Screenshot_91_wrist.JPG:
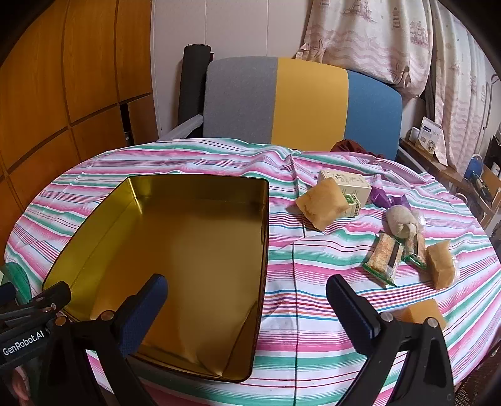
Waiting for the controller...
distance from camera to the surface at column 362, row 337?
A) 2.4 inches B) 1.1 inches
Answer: A)
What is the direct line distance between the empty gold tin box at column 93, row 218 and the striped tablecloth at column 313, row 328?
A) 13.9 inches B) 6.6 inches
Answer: A)
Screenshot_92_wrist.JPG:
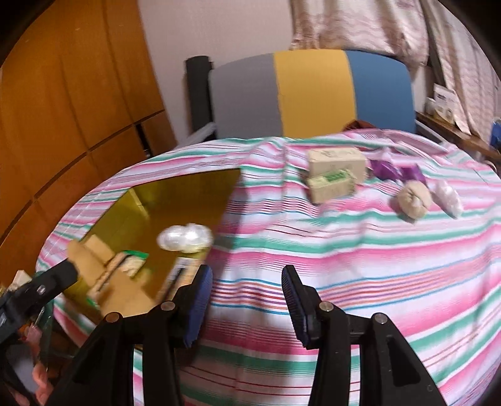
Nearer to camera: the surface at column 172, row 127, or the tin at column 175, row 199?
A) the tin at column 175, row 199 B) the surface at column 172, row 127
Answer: A)
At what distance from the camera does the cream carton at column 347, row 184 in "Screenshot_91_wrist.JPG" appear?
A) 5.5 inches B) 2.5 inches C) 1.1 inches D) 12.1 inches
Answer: D)
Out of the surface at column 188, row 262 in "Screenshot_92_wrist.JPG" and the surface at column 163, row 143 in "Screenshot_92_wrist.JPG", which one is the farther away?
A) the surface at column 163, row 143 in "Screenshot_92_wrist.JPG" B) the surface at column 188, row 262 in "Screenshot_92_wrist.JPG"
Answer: A)
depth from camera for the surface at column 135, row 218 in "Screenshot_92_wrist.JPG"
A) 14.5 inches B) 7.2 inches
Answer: A)
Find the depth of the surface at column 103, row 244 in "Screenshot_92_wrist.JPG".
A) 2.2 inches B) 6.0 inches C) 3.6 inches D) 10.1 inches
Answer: D)
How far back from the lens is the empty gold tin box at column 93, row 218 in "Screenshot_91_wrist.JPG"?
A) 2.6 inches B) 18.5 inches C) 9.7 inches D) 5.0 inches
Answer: C)
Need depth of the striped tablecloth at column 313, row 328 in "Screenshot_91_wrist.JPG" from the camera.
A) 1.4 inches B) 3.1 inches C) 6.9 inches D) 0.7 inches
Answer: C)
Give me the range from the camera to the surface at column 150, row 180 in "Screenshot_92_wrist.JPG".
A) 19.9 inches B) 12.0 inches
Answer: A)
